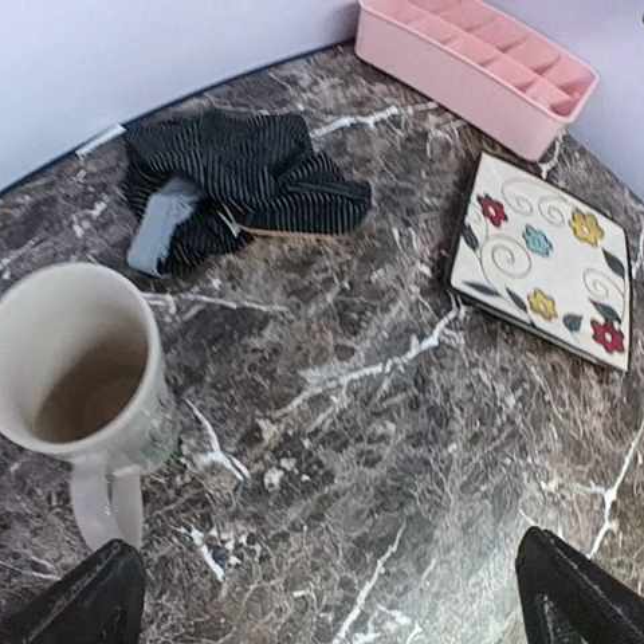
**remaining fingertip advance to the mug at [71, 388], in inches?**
6.3 in

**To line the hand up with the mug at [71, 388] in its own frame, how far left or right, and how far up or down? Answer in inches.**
Left by 6.4 in and down by 2.3 in

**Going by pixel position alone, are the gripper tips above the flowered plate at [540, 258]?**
No

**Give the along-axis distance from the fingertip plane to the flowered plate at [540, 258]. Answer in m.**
0.354 m

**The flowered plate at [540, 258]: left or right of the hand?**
Right

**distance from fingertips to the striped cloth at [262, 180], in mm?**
319 mm

